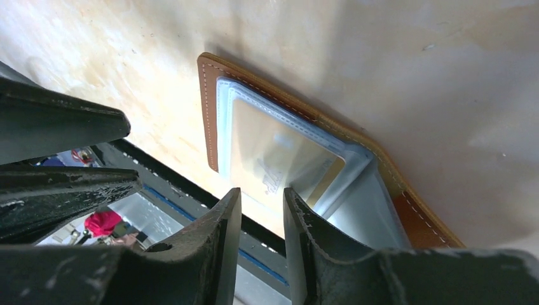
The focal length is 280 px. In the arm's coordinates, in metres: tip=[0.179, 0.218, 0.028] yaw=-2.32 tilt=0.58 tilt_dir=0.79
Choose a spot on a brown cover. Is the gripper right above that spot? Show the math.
Brown cover: at (429, 233)
Spot straight below the gripper: (271, 180)
Offset right in the picture ≈ 0.076 m
Offset up in the picture ≈ 0.023 m (as if seen from straight overhead; perspective puts the point's pixel below the landing spot)
Picture right, in the arm's axes = (cos(yaw), sin(yaw)) = (cos(-2.32), sin(-2.32)) = (-0.681, -0.732)
Picture up, in the arm's axes = (-sin(yaw), cos(yaw)) = (0.732, -0.681)
Move = offset right · picture right + offset up · picture up = 0.076 · (-0.681, -0.732) + 0.023 · (0.732, -0.681) = (-0.035, -0.071) m
Target = tip + move = (0.179, 0.218) + (-0.035, -0.071) = (0.144, 0.147) m
Distance to move = √((-0.035)² + (-0.071)²) = 0.079 m
Lined up (within 0.02 m)? 0.079 ≥ 0.02, so no
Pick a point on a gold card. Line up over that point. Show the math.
Gold card: at (279, 160)
Spot straight below the gripper: (271, 180)
Offset right in the picture ≈ 0.005 m
Offset up in the picture ≈ 0.022 m
Picture right, in the arm's axes = (cos(yaw), sin(yaw)) = (cos(-2.32), sin(-2.32)) = (-0.681, -0.732)
Picture up, in the arm's axes = (-sin(yaw), cos(yaw)) = (0.732, -0.681)
Move = offset right · picture right + offset up · picture up = 0.005 · (-0.681, -0.732) + 0.022 · (0.732, -0.681) = (0.013, -0.019) m
Target = tip + move = (0.179, 0.218) + (0.013, -0.019) = (0.192, 0.199) m
Distance to move = √(0.013² + (-0.019)²) = 0.023 m
Lined up to begin with (within 0.02 m)? 0.023 ≥ 0.02, so no
